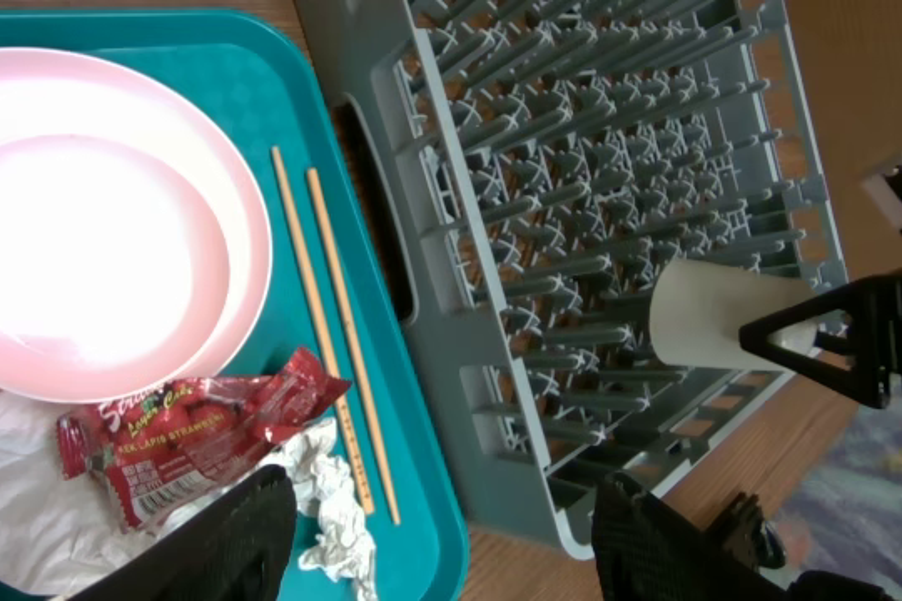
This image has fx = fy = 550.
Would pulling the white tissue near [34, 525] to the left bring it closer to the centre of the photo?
no
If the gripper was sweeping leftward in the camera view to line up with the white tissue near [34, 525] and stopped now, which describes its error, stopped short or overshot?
stopped short
